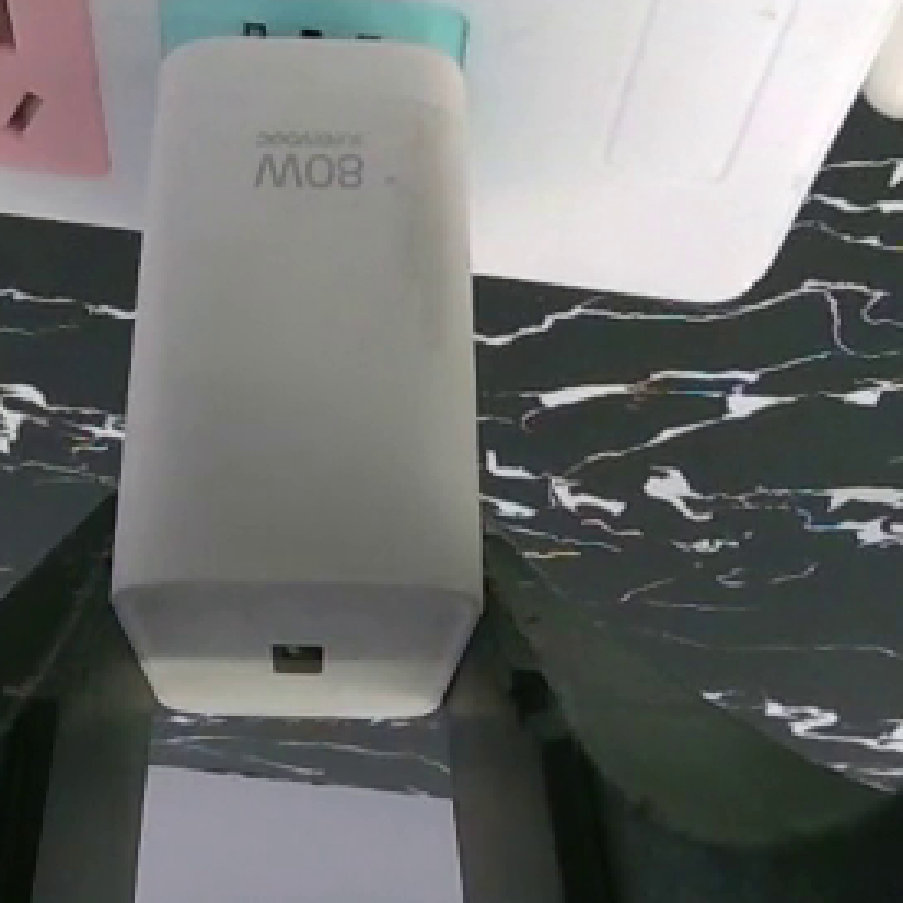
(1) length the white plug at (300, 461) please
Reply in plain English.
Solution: It measures roughly 2.8 inches.
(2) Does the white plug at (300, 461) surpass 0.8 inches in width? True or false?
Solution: True.
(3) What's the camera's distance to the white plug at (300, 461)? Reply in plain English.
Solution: Its depth is about 4.5 inches.
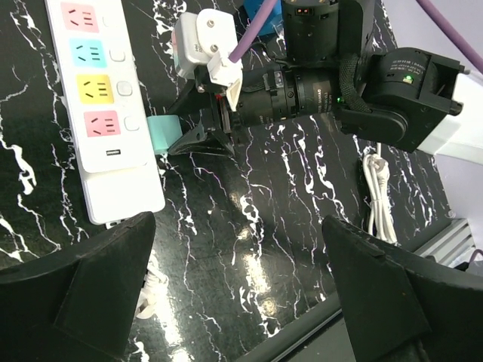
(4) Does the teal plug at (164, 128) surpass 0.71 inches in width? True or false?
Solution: True.
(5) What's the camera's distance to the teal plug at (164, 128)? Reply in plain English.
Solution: Its depth is about 14.0 inches.
